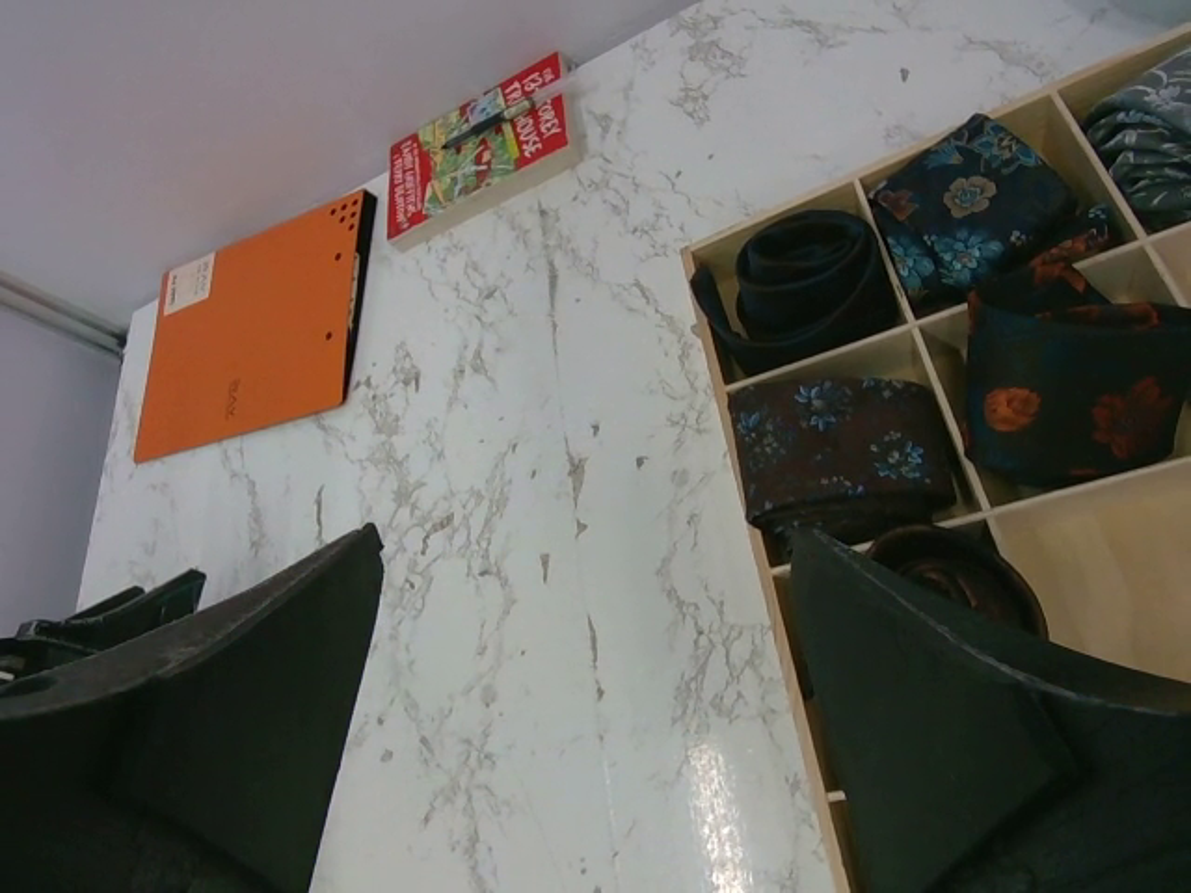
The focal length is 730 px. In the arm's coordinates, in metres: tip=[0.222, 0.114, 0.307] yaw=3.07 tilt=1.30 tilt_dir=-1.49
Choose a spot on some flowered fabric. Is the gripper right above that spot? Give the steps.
Flowered fabric: pixel (961, 214)
Spot straight below the gripper: (851, 675)
Error right in the image ≈ 0.099 m
Error up in the image ≈ 0.218 m
Image right, in the arm's axes = (cos(yaw), sin(yaw)) = (cos(3.07), sin(3.07)) = (-0.997, 0.072)
Image up, in the arm's axes = (-sin(yaw), cos(yaw)) = (-0.072, -0.997)
Move = error right · image right + error up · image up = 0.099 · (-0.997, 0.072) + 0.218 · (-0.072, -0.997) = (-0.114, -0.210) m
Target = tip + move = (0.222, 0.114) + (-0.114, -0.210) = (0.108, -0.096) m
Distance to move = √((-0.114)² + (-0.210)²) = 0.239 m
Lined up (within 0.02 m)? 0.239 ≥ 0.02, so no
